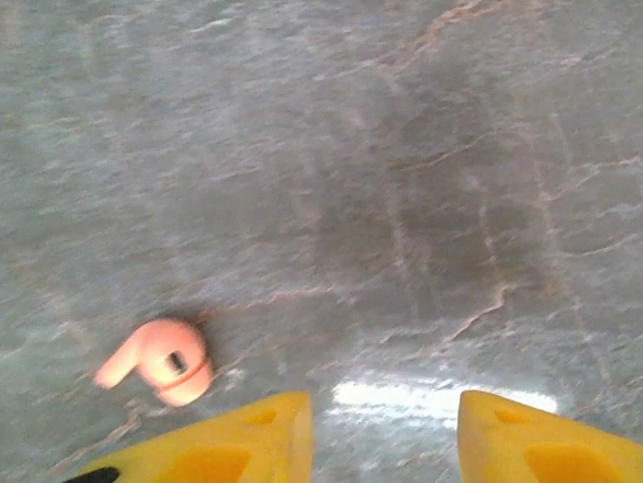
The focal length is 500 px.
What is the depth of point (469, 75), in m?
0.110
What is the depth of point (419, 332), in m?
0.125
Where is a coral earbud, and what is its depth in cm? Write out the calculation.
Location: (165, 348)
Edges: (151, 385), (168, 320)
Span in the image = √((168 − 151)² + (385 − 320)²) = 67 px
True span ≈ 1.6 cm
Depth = focal length × true span ÷ span in the image = 500 × 1.6 ÷ 67 = 11.9 cm
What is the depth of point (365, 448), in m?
0.134
